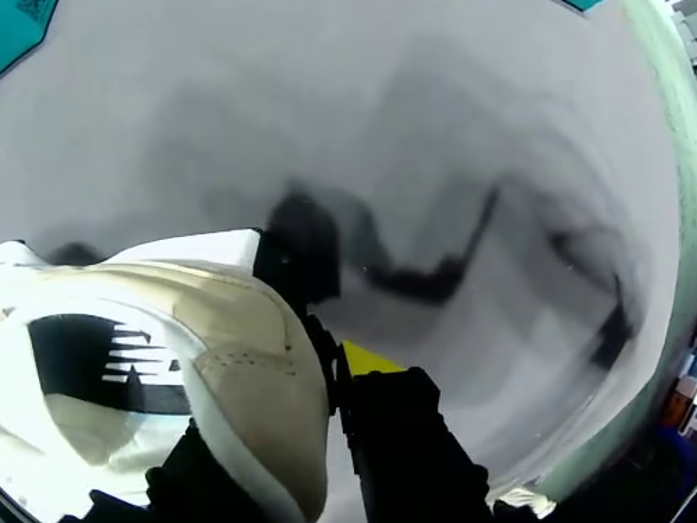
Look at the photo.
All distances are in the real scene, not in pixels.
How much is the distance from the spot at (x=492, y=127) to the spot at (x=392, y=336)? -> 16.7 centimeters
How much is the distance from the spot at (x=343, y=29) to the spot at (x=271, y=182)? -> 12.1 centimeters
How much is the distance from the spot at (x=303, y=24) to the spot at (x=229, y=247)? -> 16.3 centimeters
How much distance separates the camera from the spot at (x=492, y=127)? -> 18.4 centimeters
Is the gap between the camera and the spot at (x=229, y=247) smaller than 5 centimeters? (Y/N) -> N
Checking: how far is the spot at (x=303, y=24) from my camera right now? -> 15.4 centimeters
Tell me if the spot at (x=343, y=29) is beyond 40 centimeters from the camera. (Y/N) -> N
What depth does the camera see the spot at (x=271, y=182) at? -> 16.8 centimeters
